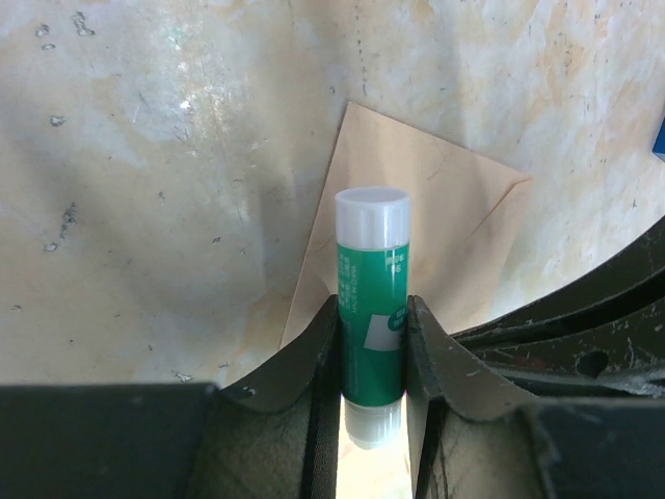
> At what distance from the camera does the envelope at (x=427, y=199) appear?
About 16.4 centimeters.
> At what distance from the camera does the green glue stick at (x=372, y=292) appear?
About 11.5 centimeters.
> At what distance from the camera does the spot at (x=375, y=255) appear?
About 11.1 centimeters.
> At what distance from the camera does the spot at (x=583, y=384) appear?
About 11.9 centimeters.
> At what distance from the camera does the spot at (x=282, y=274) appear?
About 13.8 centimeters.
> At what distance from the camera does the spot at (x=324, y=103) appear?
About 12.8 centimeters.
